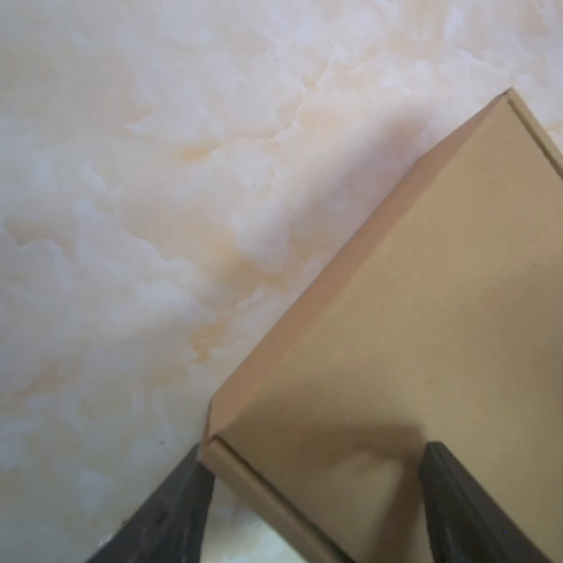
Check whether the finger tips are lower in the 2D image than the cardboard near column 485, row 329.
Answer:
yes
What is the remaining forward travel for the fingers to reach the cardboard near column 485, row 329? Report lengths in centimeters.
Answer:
2.2 centimeters
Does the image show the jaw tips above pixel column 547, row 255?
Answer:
no
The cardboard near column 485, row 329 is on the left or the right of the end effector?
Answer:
right
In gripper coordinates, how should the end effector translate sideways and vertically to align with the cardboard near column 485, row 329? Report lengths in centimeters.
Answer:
5.5 centimeters to the right, 2.8 centimeters up
